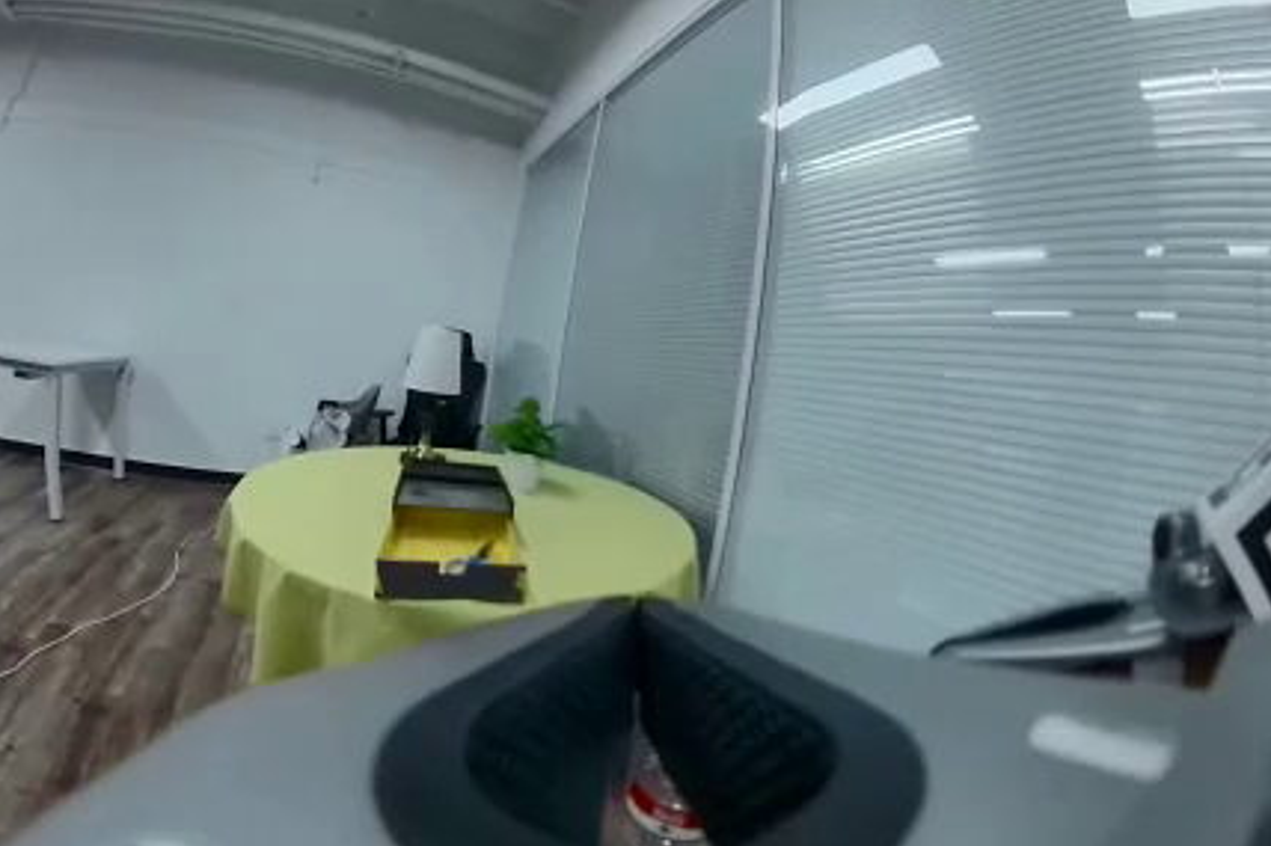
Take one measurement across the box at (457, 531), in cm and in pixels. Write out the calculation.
Physical span: about 21.3 cm
Opposite edges: (390, 531), (515, 531)
Apparent span = 515 - 390 = 125 px
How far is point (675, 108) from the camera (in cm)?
147.9
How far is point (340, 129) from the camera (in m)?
2.502
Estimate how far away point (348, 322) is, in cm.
265.1
